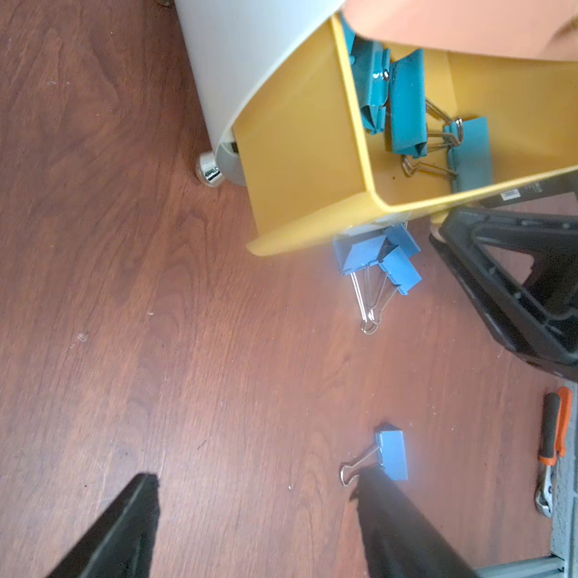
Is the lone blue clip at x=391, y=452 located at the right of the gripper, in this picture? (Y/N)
Y
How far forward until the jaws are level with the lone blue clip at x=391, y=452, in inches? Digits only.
6.8
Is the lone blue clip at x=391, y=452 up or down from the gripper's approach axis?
down
